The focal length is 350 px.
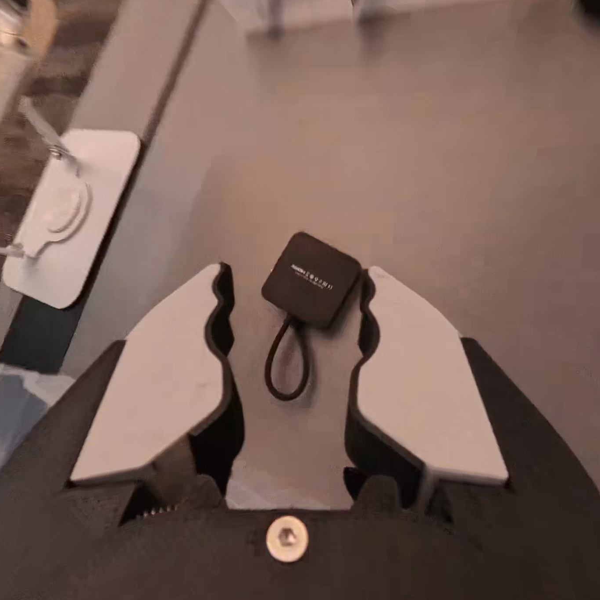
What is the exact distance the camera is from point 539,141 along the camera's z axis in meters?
0.246

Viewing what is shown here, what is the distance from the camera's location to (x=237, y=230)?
331 mm

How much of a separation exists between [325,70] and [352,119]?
0.230ft

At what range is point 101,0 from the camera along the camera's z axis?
198.7cm

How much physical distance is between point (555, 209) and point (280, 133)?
23.9 centimetres

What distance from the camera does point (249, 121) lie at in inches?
14.06

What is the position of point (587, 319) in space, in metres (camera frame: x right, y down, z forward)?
(0.172, 0.011, 0.213)

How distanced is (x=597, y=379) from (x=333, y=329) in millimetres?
162

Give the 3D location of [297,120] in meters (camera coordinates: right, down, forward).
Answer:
(-0.003, -0.172, 0.334)

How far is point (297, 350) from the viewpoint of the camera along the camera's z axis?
28.1 centimetres

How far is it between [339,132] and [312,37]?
0.124 m

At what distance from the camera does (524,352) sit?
0.221 meters

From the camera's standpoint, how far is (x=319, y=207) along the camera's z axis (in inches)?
11.89

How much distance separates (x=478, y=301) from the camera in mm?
238

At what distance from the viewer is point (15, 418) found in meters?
0.274

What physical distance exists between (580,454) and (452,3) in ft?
1.157

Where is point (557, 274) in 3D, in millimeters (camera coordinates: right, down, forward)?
(163, -17, 224)
